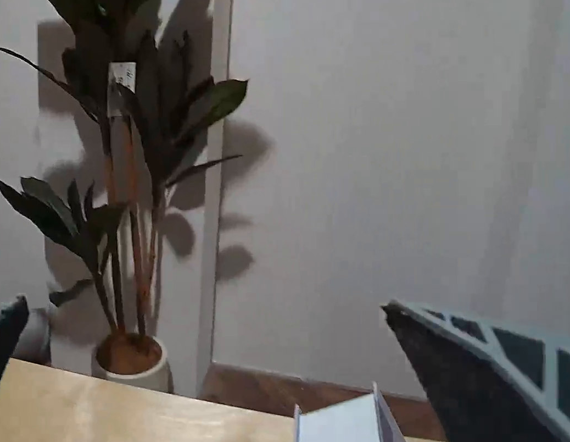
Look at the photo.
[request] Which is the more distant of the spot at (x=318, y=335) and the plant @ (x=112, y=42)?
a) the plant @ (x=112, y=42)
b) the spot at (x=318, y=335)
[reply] b)
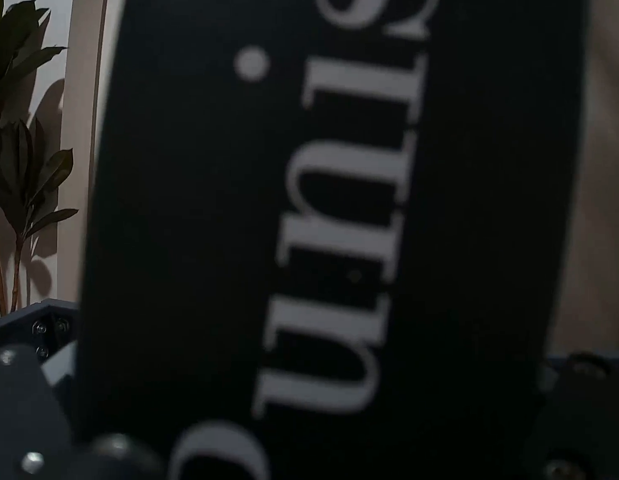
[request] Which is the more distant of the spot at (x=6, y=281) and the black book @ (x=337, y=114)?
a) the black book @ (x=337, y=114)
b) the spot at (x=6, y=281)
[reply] b)
